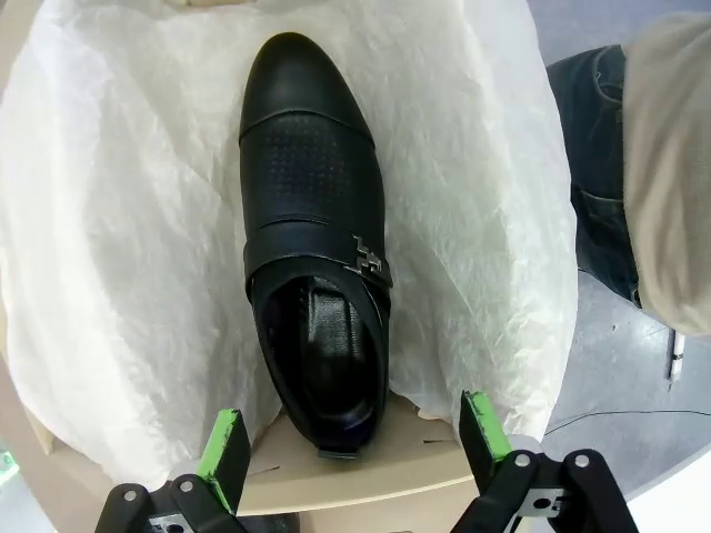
### Measure the width of the boxed shoe from the image. Answer in centimetres. A rough figure will do.
8

### Along the viewing direction, how far away is the boxed shoe in centimetres? A rough figure will do.
20

